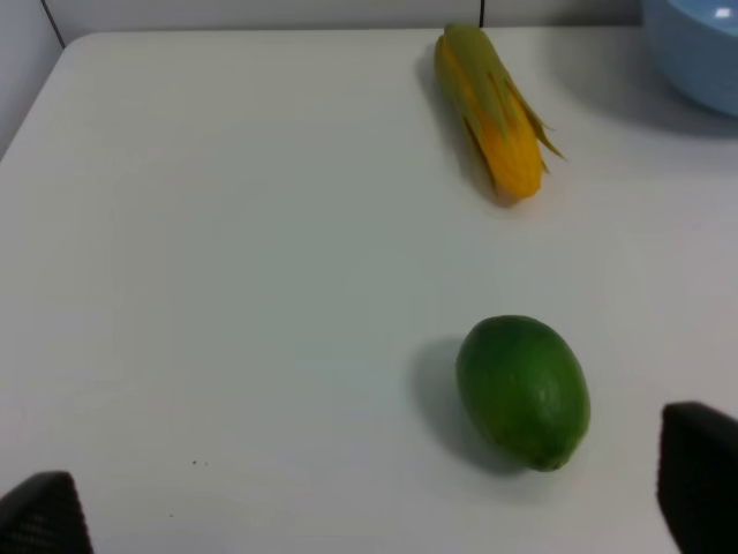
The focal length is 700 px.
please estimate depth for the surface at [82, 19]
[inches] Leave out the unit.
27.3
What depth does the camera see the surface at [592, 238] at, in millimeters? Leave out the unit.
500
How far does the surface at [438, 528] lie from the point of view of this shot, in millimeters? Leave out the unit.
373
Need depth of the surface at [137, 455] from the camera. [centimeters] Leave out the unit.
40.8
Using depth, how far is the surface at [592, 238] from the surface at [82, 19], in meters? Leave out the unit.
0.529
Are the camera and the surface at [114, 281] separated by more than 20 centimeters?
yep
